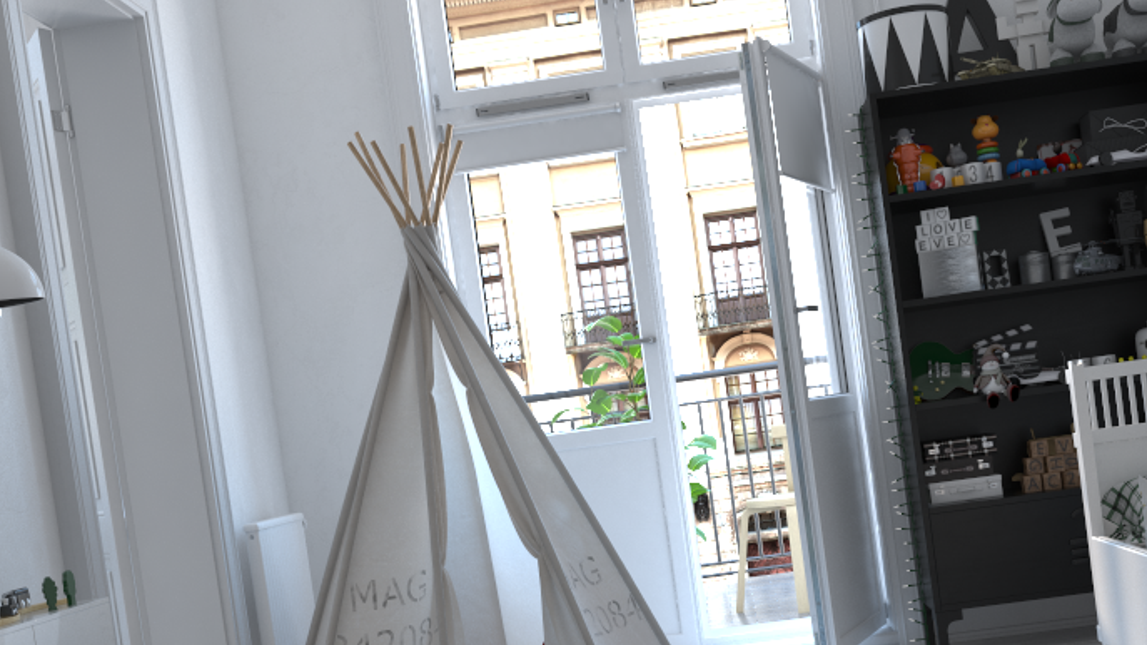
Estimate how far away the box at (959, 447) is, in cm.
448.9
